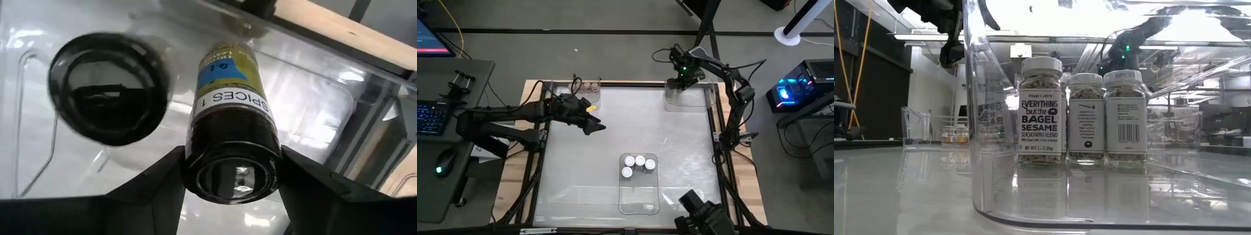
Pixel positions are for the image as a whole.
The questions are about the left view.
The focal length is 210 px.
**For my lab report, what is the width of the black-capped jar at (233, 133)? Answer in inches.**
1.5 in

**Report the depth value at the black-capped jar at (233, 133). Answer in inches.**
3.2 in

